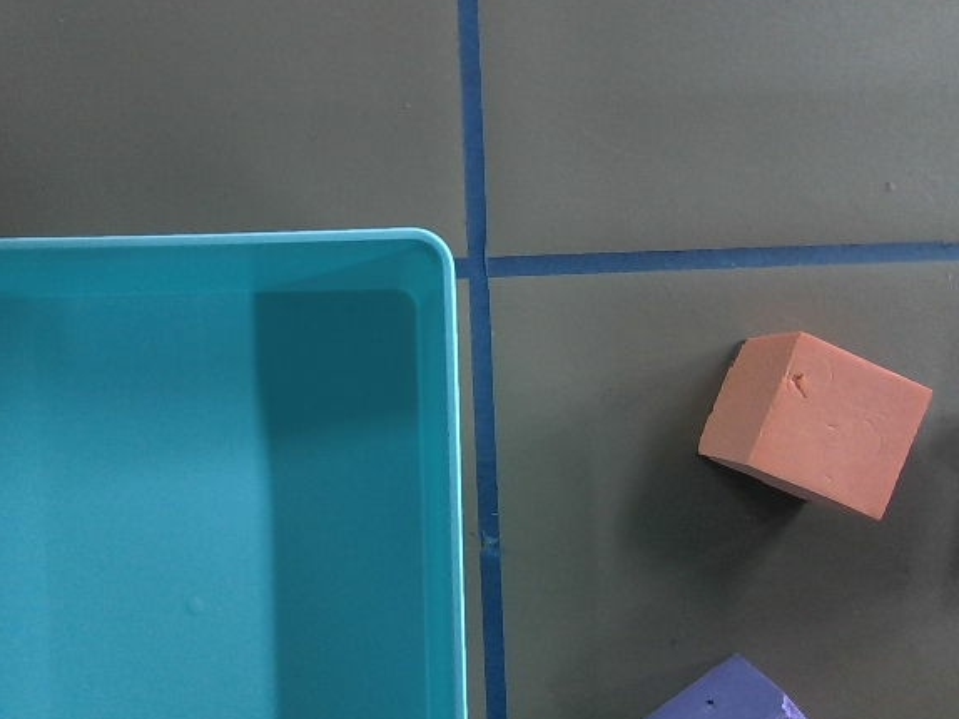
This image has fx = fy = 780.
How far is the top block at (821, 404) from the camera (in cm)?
32.8
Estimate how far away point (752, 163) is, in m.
0.385
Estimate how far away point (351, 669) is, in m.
0.376
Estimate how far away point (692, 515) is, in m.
0.384
